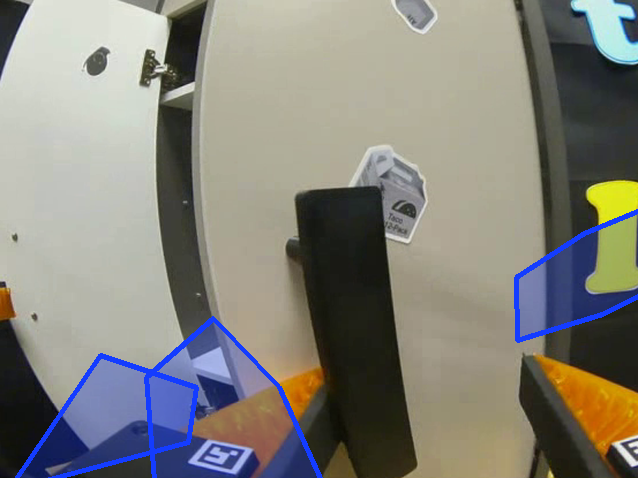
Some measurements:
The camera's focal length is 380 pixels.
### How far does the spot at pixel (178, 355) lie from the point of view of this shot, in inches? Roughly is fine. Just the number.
20

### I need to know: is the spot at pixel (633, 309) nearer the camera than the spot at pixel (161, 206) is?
no

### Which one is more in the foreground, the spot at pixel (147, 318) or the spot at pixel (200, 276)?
spot at pixel (147, 318)

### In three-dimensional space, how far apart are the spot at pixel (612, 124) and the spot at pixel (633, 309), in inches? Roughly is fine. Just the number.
21

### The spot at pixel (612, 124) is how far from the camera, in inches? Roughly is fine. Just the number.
24

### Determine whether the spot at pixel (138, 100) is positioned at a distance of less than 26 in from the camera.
yes

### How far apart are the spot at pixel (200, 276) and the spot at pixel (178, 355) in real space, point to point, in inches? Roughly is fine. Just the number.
6

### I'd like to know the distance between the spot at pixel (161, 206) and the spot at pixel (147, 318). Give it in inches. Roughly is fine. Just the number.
7

